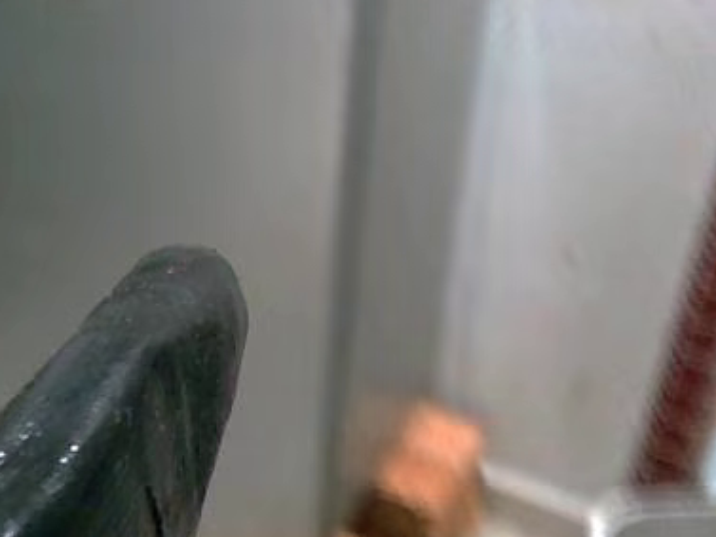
Between the point at 150,372 and the point at 642,150, the one lying at greater depth is the point at 642,150.
The estimated depth of the point at 432,192 from the camera is 0.871 m.
The distance between the camera and the point at 82,374 comes out to 0.068 m.
Of the point at 707,425 and the point at 352,156, the one farther from the camera is the point at 707,425.
Along the camera's viewing axis, the point at 466,238 is 1.044 m out.
